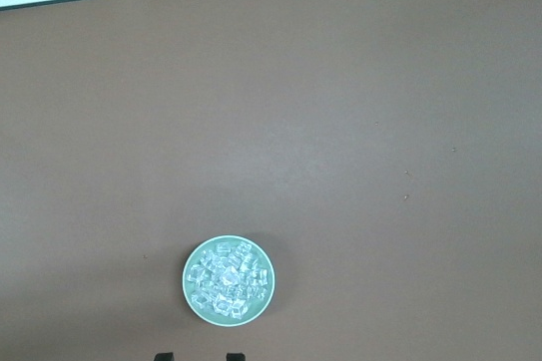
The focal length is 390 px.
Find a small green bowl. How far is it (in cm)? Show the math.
Position in the image: (257, 309)
Opposite edges: (196, 248), (261, 313)
Span in the image = √((261 − 196)² + (313 − 248)²) = 92 px
Real span ≈ 13.5 cm
Distance from the camera = focal length × real span / span in the image = 390 × 13.5 / 92 = 57.2 cm
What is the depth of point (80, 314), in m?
0.618
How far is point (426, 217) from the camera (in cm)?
60.3
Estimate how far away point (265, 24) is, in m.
0.581
